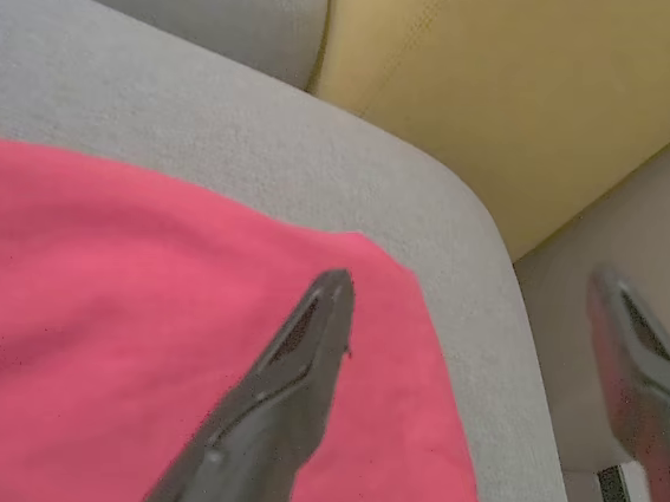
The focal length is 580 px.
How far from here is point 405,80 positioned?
485 millimetres

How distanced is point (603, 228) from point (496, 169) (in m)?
0.136

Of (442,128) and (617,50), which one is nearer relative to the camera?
(617,50)

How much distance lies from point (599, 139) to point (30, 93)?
44.3cm

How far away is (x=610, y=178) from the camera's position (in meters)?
0.555

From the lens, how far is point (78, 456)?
0.160 metres

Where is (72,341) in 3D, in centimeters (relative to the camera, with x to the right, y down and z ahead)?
(-6.8, 2.4, 17.2)

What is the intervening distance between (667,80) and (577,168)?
0.120 meters

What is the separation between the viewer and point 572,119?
497mm

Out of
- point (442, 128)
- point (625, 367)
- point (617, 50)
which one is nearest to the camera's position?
point (625, 367)

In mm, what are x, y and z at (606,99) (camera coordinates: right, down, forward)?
(236, -134, 474)

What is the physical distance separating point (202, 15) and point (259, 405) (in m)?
0.490

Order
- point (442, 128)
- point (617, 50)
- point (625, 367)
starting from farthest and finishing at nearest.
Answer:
point (442, 128) > point (617, 50) > point (625, 367)

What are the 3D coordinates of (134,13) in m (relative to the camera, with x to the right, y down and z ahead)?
(-0.155, -0.187, 0.494)

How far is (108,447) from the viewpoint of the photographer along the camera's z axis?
0.163m

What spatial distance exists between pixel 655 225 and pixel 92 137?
1.539ft

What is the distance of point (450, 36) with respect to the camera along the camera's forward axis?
0.447 m

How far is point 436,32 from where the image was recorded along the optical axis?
0.448m

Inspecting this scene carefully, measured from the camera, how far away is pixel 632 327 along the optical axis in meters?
0.085

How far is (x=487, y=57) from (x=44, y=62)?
30.2 cm

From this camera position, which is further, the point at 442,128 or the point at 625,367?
the point at 442,128

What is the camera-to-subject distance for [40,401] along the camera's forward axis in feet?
0.538
